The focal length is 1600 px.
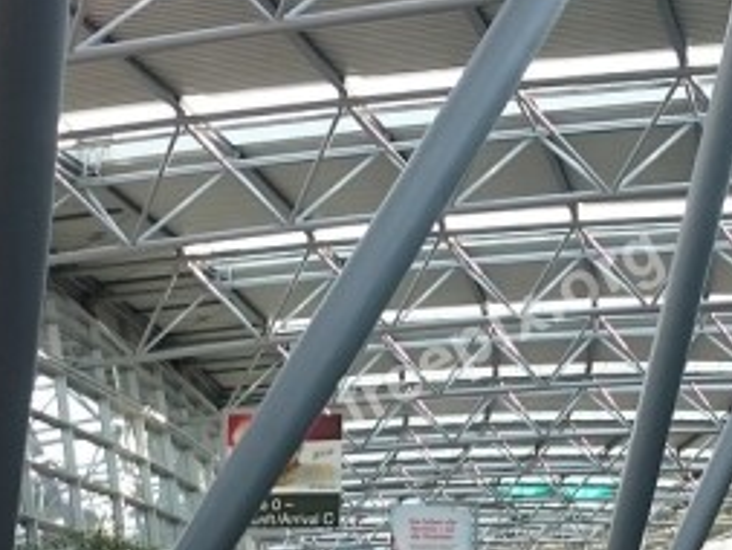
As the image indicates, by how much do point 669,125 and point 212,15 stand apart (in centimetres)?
907

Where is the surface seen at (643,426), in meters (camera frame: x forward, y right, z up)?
(16.24, 2.86, -1.56)

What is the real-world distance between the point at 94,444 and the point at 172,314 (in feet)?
15.2

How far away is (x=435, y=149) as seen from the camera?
13143 mm

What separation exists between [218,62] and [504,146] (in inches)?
245

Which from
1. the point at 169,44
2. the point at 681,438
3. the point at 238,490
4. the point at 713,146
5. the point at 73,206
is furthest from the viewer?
the point at 681,438

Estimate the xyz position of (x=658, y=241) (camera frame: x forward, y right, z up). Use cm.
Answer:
(3636, 669, 78)

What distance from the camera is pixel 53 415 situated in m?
39.1

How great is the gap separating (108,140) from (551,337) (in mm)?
15403

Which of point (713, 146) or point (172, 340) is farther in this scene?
point (172, 340)

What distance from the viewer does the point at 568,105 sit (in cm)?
2926

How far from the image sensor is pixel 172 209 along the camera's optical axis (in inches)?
1359

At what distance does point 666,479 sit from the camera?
67.5 meters

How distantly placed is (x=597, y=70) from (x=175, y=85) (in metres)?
7.23

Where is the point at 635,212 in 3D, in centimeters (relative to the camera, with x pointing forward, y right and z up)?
(3521, 595, 139)

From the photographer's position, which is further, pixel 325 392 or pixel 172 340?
pixel 172 340

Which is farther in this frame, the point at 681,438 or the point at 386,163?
the point at 681,438

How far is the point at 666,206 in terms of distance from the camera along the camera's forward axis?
115ft

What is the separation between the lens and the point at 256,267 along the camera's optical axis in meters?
39.6

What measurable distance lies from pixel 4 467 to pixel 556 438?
163ft

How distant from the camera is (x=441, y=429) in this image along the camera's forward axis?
181 ft

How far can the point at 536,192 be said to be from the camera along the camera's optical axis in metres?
32.8

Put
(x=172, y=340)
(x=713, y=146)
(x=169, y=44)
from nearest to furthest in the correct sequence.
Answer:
(x=713, y=146) → (x=169, y=44) → (x=172, y=340)
